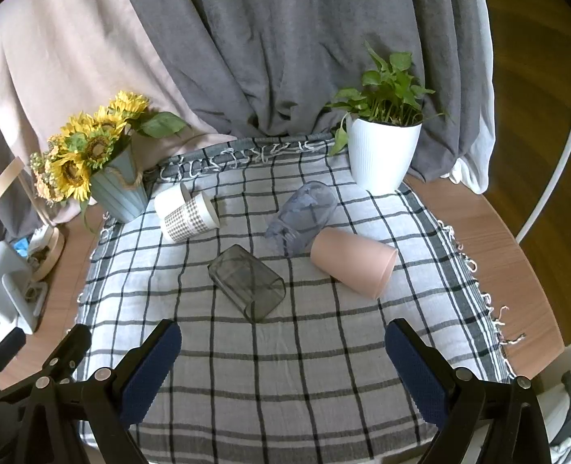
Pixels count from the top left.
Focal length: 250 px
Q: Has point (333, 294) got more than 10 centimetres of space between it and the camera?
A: yes
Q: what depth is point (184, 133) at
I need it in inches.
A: 21.3 inches
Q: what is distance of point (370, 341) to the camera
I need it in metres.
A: 0.285 metres
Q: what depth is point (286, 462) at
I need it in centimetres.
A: 19.2 centimetres
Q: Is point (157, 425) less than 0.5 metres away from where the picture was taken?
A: yes
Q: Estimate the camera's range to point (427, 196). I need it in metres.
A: 0.463 metres
